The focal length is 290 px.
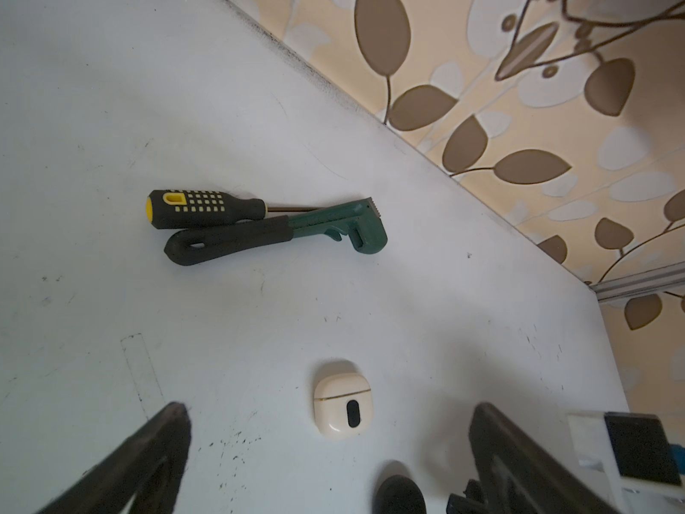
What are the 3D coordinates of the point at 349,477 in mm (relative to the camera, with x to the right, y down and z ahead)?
(5, 170, 238)

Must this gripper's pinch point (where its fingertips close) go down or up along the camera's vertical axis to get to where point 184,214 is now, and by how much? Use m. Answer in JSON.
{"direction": "up", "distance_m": 0.080}

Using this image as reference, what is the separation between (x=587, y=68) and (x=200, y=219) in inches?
19.81

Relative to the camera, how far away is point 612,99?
40.9cm

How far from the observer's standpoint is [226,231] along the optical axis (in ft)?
0.762

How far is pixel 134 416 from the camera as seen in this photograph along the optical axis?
0.176 metres

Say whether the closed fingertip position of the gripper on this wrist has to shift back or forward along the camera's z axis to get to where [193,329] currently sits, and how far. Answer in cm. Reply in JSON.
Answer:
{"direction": "forward", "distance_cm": 11.6}

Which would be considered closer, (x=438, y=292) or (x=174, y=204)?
(x=174, y=204)

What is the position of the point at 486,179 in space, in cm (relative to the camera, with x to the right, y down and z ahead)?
(26.6, -13.6, 54.6)

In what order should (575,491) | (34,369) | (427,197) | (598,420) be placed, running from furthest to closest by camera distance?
(427,197) → (598,420) → (34,369) → (575,491)

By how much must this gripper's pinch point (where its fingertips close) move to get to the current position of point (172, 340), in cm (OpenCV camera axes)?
(-11.8, 0.5, 10.7)

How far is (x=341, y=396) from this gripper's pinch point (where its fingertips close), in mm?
150

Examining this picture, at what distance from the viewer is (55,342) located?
0.167 metres

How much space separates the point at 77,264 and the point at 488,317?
466 millimetres

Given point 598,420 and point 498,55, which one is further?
point 498,55

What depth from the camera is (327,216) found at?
11.71 inches

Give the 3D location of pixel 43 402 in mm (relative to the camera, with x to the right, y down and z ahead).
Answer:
(-171, 77, 156)

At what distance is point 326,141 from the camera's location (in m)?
0.368

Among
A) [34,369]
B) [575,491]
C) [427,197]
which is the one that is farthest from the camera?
[427,197]

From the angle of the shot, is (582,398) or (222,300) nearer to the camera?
(222,300)

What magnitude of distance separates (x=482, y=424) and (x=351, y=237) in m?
0.248

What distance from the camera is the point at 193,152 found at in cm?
26.1

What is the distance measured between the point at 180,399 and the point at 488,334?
0.385 meters

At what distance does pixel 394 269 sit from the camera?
35.3 centimetres

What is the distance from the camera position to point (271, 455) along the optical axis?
0.211m

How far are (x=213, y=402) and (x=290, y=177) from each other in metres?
0.214

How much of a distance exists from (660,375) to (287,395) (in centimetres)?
79.8
